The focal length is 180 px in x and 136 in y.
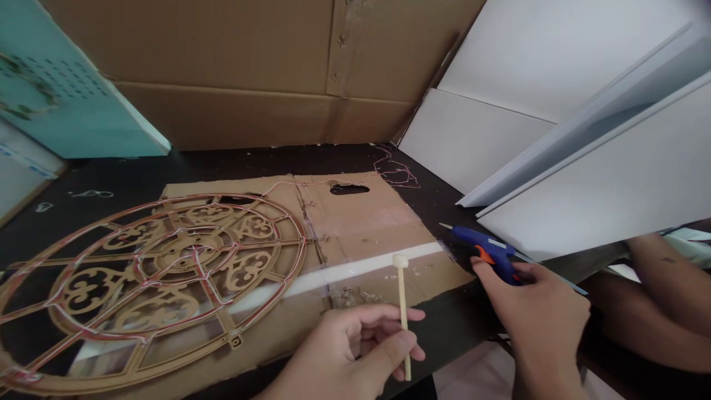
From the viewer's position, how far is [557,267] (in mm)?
336

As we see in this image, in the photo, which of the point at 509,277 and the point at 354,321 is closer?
the point at 354,321

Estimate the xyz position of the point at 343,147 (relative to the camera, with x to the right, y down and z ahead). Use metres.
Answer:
(-0.031, -0.228, 0.564)

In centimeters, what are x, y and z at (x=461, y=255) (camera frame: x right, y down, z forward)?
(17.8, 12.0, 29.2)

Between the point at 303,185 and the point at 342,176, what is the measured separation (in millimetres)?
95

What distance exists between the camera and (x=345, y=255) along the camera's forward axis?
25.3cm

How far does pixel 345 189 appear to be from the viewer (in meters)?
0.38

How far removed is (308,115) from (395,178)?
11.19 inches

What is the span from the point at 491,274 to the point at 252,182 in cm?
42.9

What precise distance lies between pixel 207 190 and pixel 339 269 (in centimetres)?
27.9

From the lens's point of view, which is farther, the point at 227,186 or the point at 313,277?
the point at 227,186

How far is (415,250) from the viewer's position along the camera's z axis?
283 millimetres

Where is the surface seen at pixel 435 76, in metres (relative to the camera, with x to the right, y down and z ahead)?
(0.201, -0.405, 0.434)

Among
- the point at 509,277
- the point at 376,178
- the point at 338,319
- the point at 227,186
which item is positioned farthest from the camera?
the point at 376,178

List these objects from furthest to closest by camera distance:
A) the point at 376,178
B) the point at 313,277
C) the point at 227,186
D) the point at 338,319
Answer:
the point at 376,178, the point at 227,186, the point at 313,277, the point at 338,319

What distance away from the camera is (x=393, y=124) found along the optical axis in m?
0.55

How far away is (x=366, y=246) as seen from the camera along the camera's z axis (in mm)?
272

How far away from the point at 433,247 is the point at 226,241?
31.5cm

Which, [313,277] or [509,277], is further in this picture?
[509,277]

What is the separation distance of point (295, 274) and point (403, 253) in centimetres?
16.1

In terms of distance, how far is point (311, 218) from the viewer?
293mm

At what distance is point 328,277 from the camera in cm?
22.3

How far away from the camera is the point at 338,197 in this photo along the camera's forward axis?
1.138ft
